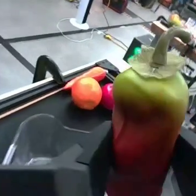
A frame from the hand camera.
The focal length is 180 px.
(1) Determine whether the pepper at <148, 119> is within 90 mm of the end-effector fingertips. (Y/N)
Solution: Y.
